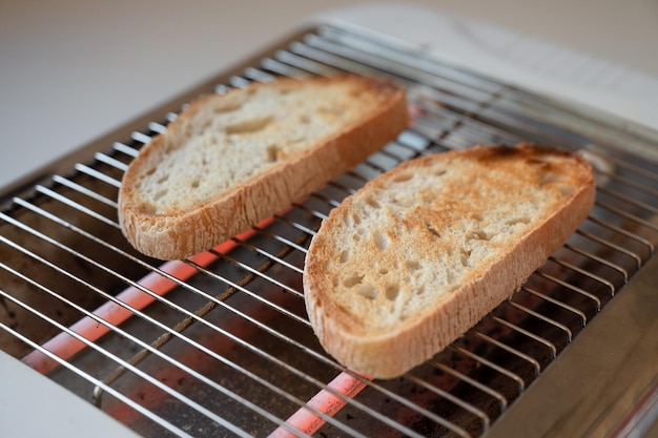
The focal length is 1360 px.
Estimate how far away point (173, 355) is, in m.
0.53
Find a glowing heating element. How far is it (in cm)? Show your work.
Location: (130, 299)
Edge pixels: (29, 365), (271, 217)
Apparent size = sqrt((271 - 29)^2 + (365 - 217)^2) = 284 px
Real size: about 11.1 cm
Depth = focal length * real size / apparent size = 1360 * 11.1 / 284 = 53.2 cm
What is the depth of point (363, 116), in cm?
59.6
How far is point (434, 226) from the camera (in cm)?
51.9
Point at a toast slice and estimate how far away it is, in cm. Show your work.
Location: (436, 249)
Edge pixels: (314, 329), (583, 159)
Apparent size = sqrt((583 - 314)^2 + (329 - 159)^2) = 318 px
Real size: about 11.9 cm
Depth = focal length * real size / apparent size = 1360 * 11.9 / 318 = 50.9 cm
